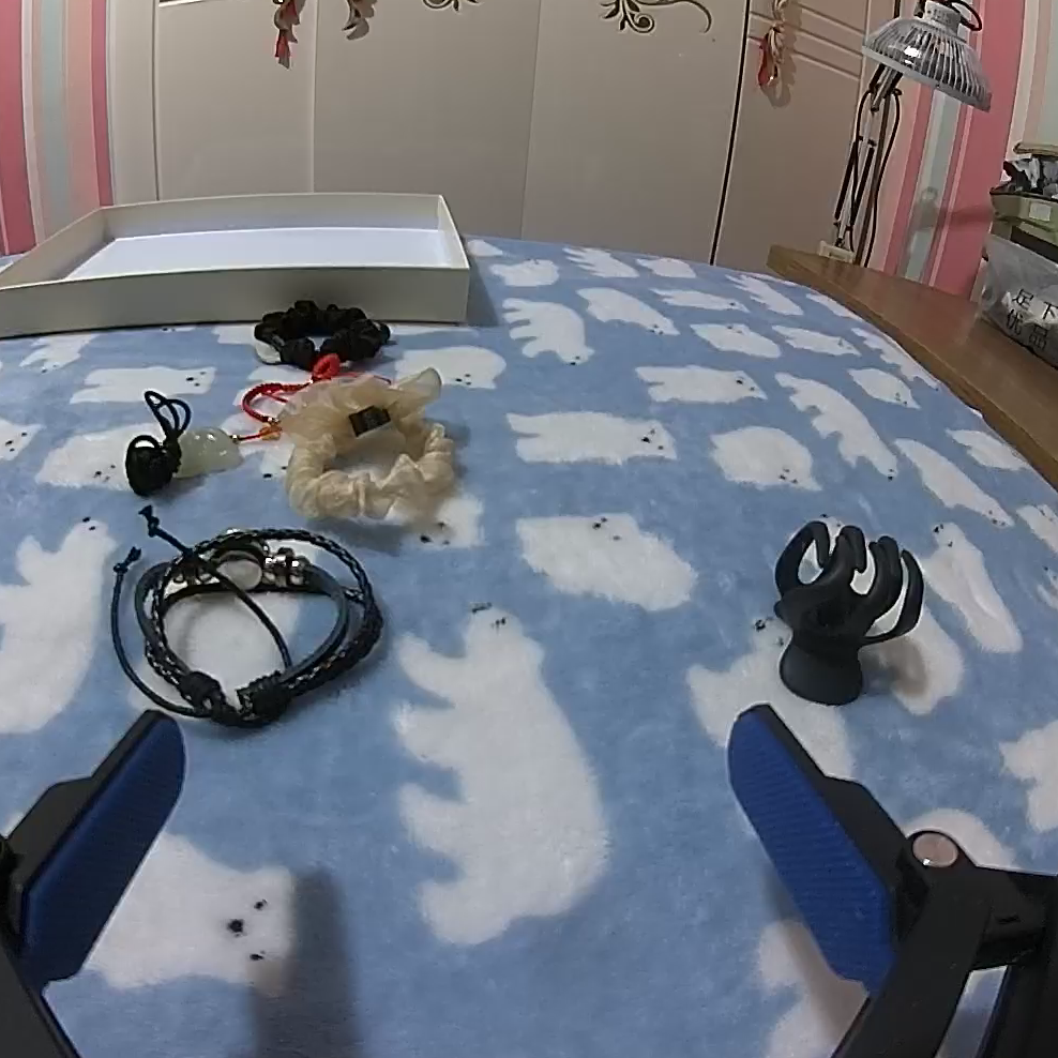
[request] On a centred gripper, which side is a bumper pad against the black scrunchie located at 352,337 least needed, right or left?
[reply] right
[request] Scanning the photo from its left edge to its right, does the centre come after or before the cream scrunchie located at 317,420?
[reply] after
